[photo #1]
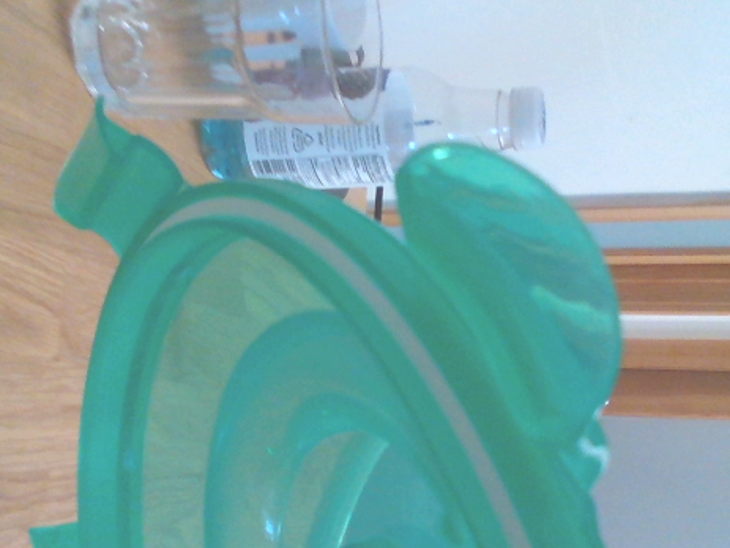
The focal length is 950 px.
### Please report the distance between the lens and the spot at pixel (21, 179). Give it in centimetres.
About 44.4 centimetres from the camera.

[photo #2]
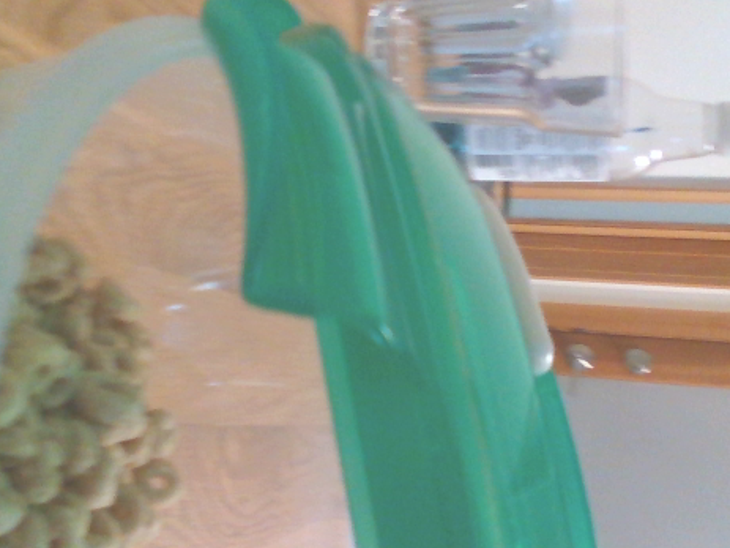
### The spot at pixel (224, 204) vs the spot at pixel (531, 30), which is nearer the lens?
The spot at pixel (224, 204) sits closer.

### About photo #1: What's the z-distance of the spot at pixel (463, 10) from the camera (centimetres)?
Estimated at 85.2 centimetres.

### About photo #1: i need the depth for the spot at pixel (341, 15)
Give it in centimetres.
Somewhere near 45.2 centimetres.

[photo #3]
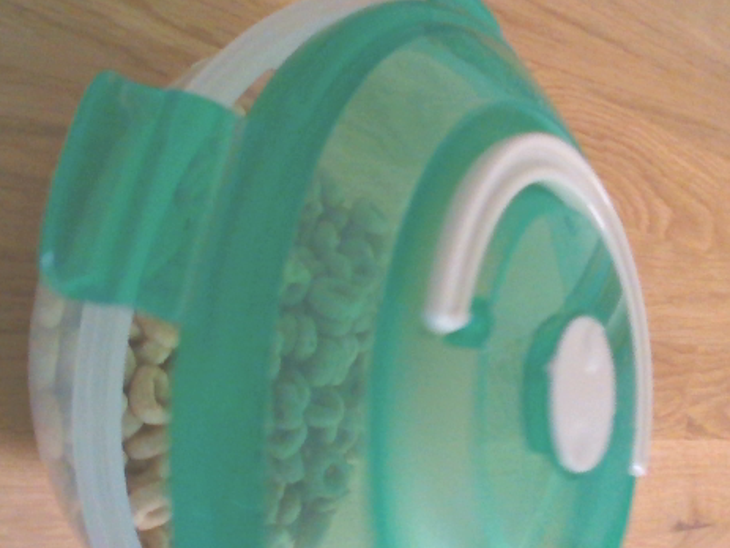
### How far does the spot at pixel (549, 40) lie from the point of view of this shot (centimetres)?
It's roughly 40.6 centimetres from the lens.

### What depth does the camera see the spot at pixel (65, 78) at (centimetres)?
25.1 centimetres, roughly.

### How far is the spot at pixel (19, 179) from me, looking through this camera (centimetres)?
24.4 centimetres from the camera.

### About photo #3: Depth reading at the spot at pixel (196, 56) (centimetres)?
Roughly 28.0 centimetres.

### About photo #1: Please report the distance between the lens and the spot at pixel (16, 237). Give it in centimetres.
43.8 centimetres or so.

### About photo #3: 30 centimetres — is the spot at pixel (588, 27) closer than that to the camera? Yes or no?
No.

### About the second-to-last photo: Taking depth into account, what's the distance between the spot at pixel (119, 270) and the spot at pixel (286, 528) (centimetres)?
The distance is about 18.7 centimetres.

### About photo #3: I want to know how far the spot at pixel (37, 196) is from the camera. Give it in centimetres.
24.8 centimetres, roughly.

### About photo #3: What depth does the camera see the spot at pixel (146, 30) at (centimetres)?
It's about 26.7 centimetres away.

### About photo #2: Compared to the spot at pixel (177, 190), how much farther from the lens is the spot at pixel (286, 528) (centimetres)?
I'd say 10.3 centimetres.

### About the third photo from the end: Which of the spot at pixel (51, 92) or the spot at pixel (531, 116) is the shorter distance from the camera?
That would be the spot at pixel (51, 92).

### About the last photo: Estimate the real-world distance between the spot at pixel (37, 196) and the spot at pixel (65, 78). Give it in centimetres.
About 3.2 centimetres.

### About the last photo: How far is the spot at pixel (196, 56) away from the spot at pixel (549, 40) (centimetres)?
~18.2 centimetres

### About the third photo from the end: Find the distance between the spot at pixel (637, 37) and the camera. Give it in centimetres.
83.3 centimetres, roughly.

